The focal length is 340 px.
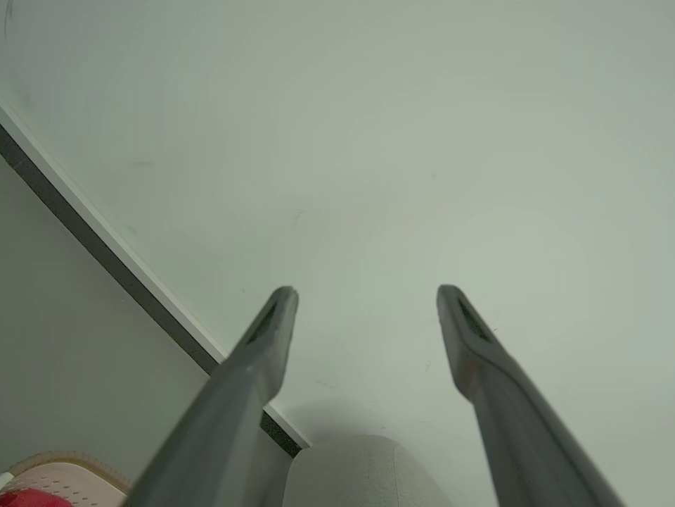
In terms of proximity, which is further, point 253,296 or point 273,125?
point 253,296

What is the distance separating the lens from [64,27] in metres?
0.512

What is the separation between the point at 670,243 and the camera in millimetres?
598

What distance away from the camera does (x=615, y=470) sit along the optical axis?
0.865m

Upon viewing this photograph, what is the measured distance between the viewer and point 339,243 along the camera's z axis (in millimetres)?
635

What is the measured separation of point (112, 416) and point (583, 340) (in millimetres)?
917

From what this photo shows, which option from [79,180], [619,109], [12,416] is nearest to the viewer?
[12,416]

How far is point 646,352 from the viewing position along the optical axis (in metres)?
0.704

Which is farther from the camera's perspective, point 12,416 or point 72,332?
point 72,332

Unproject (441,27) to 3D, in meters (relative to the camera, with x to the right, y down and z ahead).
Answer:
(0.149, -0.325, 0.492)

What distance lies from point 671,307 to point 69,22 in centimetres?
118.6

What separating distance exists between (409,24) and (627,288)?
0.642 meters

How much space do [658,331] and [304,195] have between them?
0.803m

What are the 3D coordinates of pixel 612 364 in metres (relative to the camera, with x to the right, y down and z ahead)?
(0.627, 0.252, 0.723)

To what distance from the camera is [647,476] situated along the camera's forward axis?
88.2cm

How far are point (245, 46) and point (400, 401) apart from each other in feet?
2.500

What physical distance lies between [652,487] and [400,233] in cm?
115.8

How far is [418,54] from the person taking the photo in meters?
0.507

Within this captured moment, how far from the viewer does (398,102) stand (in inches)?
21.05

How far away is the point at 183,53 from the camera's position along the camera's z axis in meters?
0.521

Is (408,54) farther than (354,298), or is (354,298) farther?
(354,298)

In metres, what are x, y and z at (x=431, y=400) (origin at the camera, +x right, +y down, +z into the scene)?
(0.222, 0.348, 0.787)

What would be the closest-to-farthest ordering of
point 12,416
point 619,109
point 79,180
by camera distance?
point 12,416
point 619,109
point 79,180
